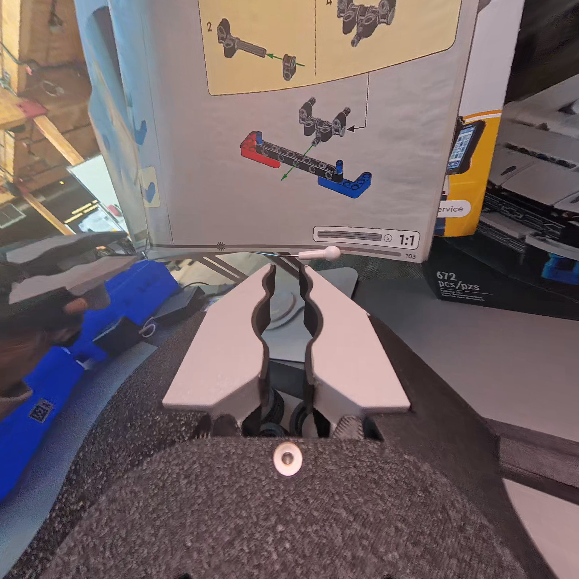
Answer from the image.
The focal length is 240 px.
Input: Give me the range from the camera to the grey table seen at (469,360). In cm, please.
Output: 19.7
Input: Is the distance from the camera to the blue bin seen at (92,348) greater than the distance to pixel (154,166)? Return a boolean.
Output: true
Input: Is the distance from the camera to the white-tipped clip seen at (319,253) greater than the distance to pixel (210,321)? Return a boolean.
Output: true
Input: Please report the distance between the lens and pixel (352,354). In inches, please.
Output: 3.1
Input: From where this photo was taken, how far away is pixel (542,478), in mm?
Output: 135
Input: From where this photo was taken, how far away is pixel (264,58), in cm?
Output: 13.4
